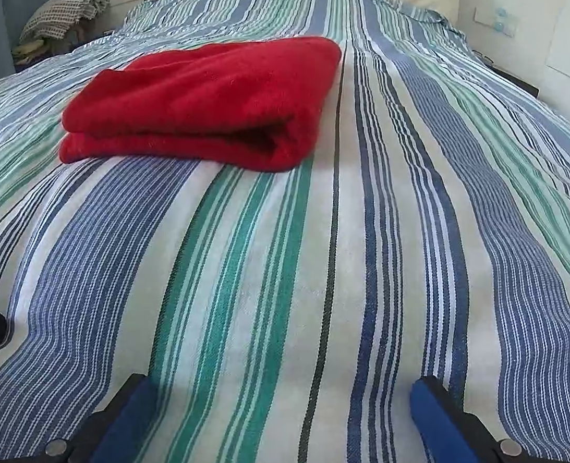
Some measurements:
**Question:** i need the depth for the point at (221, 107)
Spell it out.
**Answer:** Six inches

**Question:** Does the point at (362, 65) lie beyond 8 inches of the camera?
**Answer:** Yes

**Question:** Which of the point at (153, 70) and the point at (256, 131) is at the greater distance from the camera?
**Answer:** The point at (153, 70)

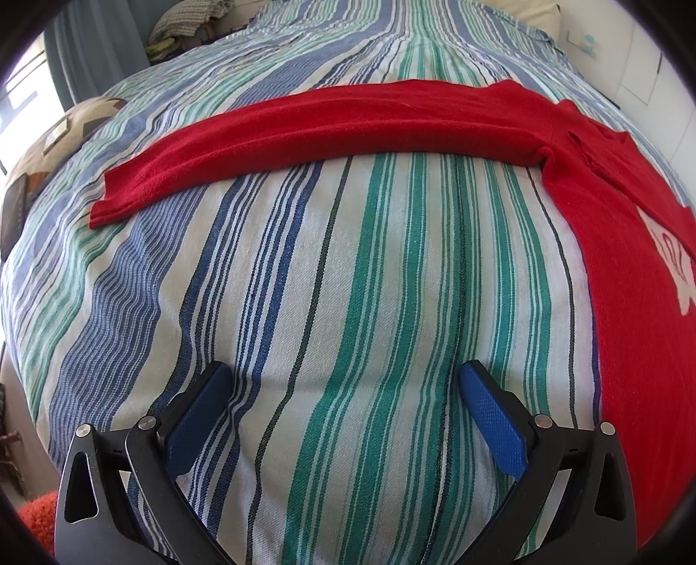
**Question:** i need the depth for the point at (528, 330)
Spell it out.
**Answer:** Three inches

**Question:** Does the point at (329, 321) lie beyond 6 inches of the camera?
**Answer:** No

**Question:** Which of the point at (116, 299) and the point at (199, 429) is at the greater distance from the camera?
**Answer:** The point at (116, 299)

